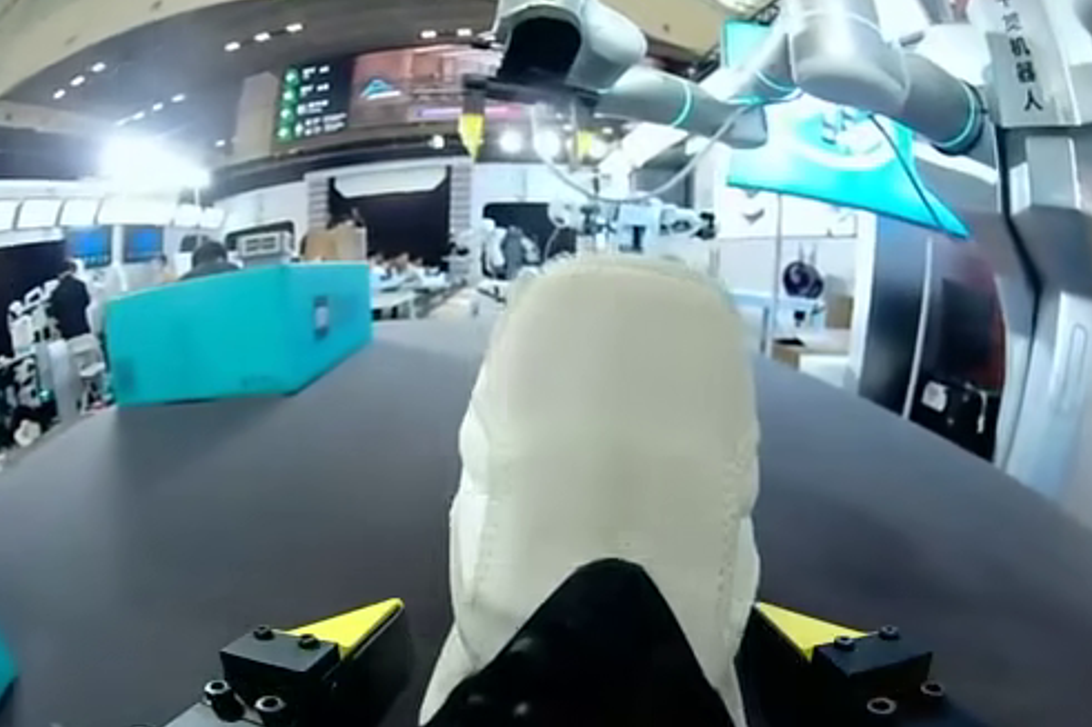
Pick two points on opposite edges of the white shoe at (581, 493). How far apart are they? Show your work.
True size ≈ 5.0 cm
Opposite edges: (462, 486), (753, 504)
Size in pixels = √((753 − 462)² + (504 − 486)²) = 292 px
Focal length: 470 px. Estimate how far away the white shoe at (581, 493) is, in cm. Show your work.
Distance = focal length × true size / size in pixels = 470 × 5.0 / 292 = 8.0 cm
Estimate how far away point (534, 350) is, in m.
0.07
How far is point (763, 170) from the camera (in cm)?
127.7
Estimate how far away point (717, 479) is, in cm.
7.4
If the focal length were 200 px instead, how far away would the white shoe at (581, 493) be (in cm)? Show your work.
Distance = focal length × true size / size in pixels = 200 × 5.0 / 292 = 3.4 cm
